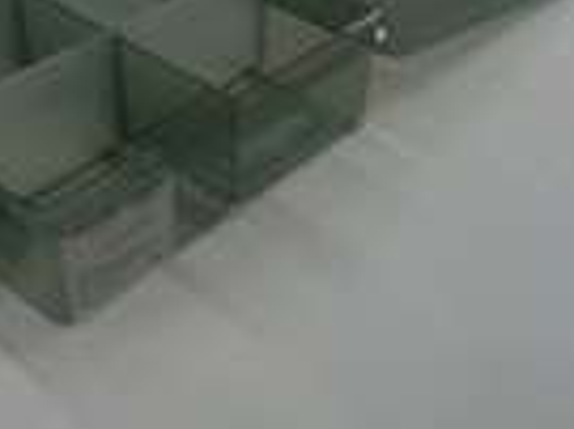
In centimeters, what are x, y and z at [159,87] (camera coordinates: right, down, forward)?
(-3.6, -3.6, 26.0)

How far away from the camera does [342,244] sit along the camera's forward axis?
26.1cm

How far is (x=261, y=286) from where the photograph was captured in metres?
0.248

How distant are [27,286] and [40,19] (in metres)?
0.097

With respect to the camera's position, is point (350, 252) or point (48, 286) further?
point (350, 252)

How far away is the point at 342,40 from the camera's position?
264 millimetres

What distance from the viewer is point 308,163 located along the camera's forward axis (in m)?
0.289

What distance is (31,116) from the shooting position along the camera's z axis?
0.832 ft

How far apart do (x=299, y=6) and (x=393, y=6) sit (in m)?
0.069

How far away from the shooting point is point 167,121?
26.8cm

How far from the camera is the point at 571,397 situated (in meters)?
0.223

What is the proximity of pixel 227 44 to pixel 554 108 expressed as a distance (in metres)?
0.113

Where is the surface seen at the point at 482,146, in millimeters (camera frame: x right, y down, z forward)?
(63, -22, 299)

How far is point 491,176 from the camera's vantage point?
286 millimetres

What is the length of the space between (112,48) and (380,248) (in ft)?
0.313

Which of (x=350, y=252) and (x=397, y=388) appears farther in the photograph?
(x=350, y=252)
